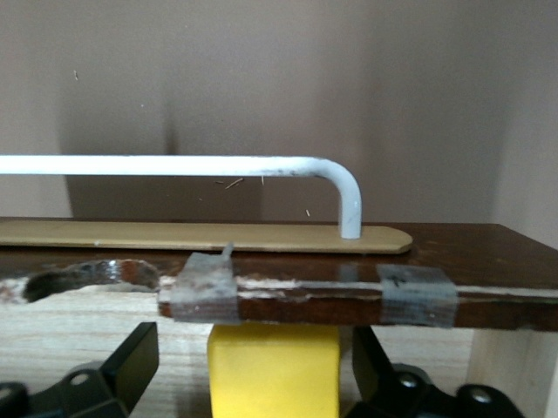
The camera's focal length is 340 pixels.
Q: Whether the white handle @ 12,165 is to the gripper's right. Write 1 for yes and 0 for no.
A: 0
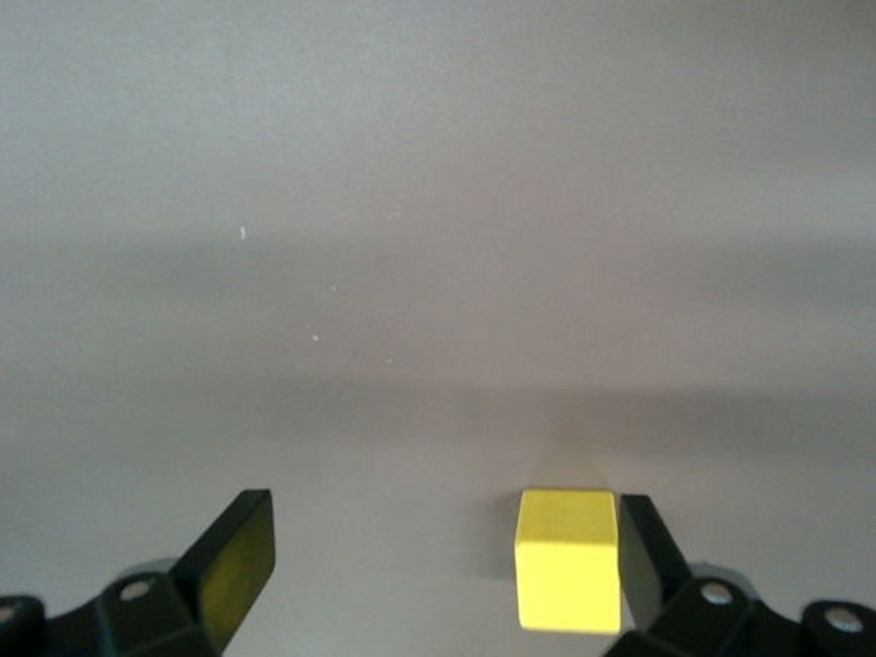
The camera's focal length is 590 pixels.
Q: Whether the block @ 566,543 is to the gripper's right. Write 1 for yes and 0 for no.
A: 1
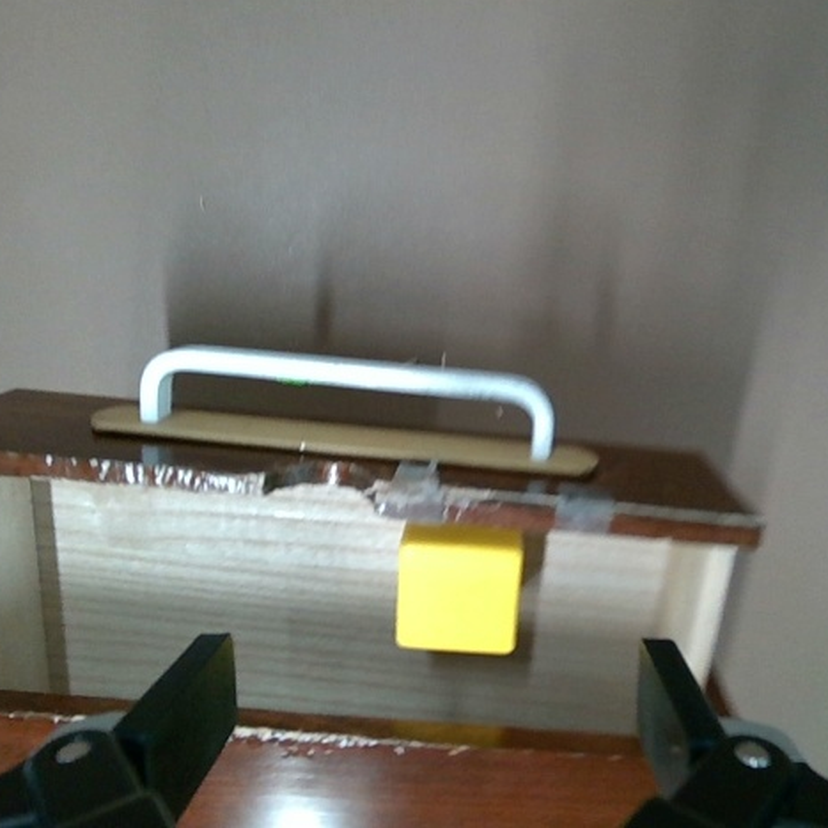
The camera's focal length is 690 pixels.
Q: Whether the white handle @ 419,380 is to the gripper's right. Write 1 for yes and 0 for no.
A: 0
